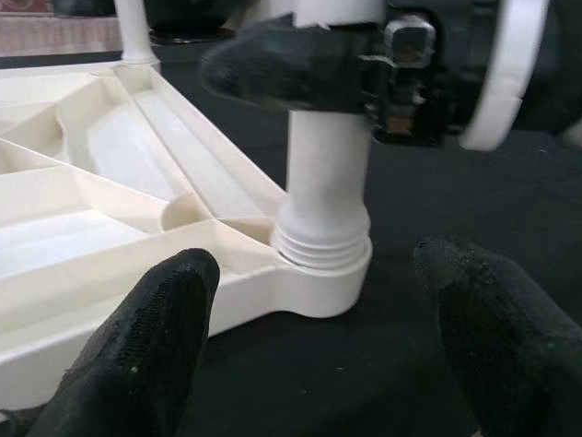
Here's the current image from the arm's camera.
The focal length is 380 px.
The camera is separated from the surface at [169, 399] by 7.3 centimetres.
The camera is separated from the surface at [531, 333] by 6.2 centimetres.
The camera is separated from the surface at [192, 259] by 9.1 centimetres.
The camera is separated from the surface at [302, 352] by 19.2 centimetres.
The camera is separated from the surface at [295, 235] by 17.8 centimetres.
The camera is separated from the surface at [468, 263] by 7.6 centimetres.
